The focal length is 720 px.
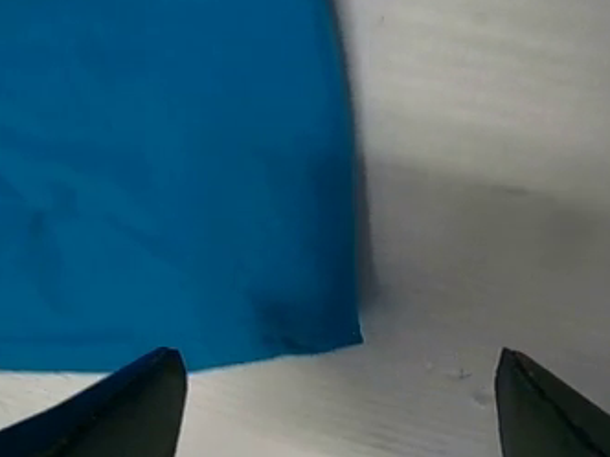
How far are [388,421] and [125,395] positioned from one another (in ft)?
0.307

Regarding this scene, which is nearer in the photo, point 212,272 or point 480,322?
point 480,322

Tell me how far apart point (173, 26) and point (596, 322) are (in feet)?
0.351

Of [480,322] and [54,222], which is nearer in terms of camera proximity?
[480,322]

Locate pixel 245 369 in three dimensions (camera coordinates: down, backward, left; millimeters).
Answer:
(40, -202, 16)

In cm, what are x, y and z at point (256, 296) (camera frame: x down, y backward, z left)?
(1.7, -18.1, 1.2)

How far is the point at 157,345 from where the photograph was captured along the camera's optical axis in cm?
20.9

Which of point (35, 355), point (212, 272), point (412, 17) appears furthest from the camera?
point (35, 355)

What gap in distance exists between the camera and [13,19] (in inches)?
6.63

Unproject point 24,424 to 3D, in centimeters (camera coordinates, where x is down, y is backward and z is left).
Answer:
(2.7, -10.1, 3.9)

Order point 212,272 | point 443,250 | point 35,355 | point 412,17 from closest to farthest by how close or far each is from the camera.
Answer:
1. point 412,17
2. point 443,250
3. point 212,272
4. point 35,355

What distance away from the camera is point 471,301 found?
0.158 meters

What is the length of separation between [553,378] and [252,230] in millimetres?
80

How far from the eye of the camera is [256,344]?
7.48 inches

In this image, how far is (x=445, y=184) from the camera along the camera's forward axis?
14.6cm

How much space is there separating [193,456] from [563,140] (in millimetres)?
161

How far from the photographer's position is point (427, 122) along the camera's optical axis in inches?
5.56

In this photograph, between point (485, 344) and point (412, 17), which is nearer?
point (412, 17)

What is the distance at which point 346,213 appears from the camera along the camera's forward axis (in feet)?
0.518

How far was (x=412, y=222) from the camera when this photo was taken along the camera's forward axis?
0.506 feet

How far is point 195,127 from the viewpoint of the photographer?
163 mm

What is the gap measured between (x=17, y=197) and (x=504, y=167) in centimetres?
13.0

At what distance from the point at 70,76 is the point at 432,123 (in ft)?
0.275
